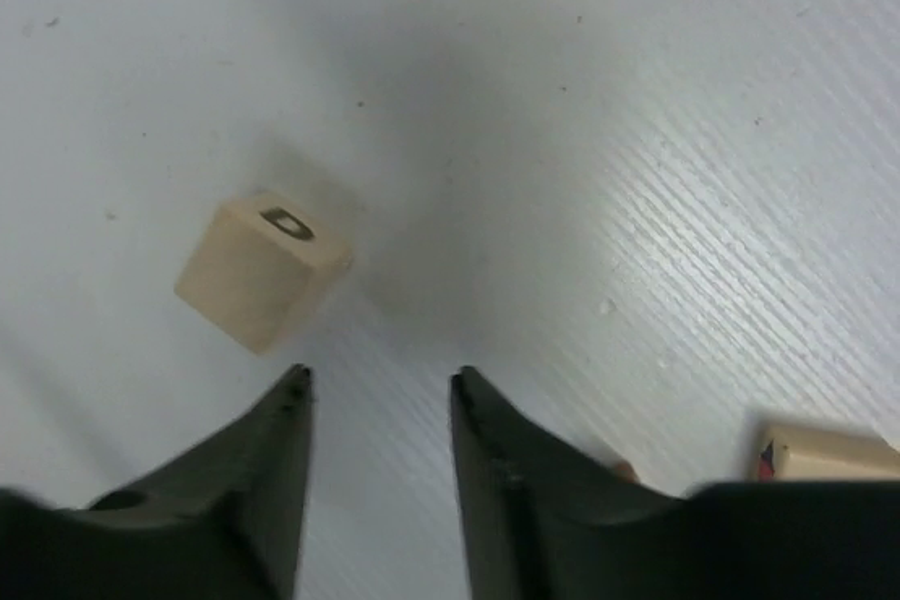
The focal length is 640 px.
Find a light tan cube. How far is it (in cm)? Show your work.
Position in the image: (263, 274)
Opposite edges: (207, 226), (307, 301)
Apparent span = √((307 - 207)² + (301 - 226)²) = 125 px
Real span ≈ 3.1 cm
Distance = focal length × real span / apparent span = 640 × 3.1 / 125 = 15.9 cm
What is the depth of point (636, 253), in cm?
16.4
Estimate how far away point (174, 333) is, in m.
0.201
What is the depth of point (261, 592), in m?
0.086
